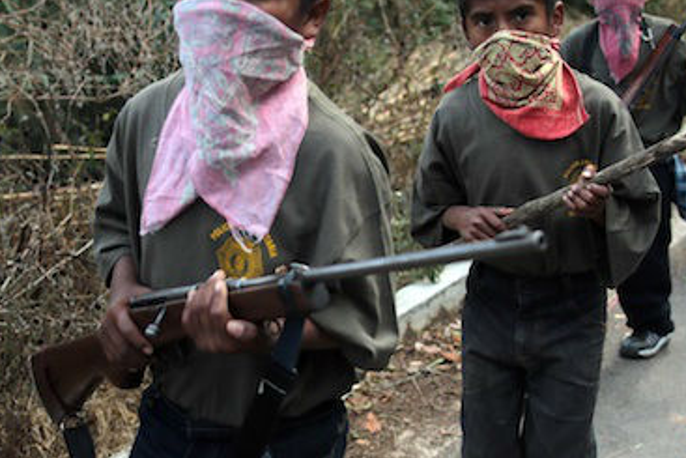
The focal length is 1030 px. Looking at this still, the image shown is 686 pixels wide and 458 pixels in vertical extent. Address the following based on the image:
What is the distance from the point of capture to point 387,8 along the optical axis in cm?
769

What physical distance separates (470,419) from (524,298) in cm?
40

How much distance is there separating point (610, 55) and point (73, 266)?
250cm

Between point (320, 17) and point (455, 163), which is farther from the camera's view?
point (455, 163)

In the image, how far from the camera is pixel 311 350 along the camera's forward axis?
2.07 m

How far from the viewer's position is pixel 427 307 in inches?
211

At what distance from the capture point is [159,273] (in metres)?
2.14

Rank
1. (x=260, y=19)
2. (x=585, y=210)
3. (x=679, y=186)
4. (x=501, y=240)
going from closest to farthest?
1. (x=501, y=240)
2. (x=260, y=19)
3. (x=585, y=210)
4. (x=679, y=186)

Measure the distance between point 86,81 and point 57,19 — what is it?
0.62m

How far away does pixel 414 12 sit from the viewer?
24.7 feet

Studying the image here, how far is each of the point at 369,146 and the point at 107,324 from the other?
2.16 ft

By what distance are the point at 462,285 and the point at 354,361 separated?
144 inches

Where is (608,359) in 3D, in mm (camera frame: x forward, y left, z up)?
(5176, -1315, -652)

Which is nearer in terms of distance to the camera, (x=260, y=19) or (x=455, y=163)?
(x=260, y=19)

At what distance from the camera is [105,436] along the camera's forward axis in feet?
12.8

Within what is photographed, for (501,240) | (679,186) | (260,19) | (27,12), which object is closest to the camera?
(501,240)

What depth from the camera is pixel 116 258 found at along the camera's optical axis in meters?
2.31

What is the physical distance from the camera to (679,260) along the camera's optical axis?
6.67 m

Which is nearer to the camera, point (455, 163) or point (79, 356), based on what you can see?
point (79, 356)

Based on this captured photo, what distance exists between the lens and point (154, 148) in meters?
2.19

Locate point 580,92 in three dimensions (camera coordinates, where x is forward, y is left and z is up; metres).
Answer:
(2.89, -0.65, 0.38)

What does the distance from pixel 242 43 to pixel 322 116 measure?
23 cm

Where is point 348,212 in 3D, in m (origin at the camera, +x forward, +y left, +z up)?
(2.02, -0.01, 0.03)
